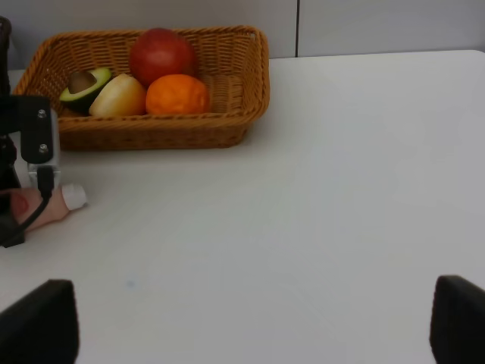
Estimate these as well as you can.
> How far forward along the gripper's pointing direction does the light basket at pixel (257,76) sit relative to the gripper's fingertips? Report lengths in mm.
443 millimeters
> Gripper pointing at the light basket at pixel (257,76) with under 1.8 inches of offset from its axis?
yes
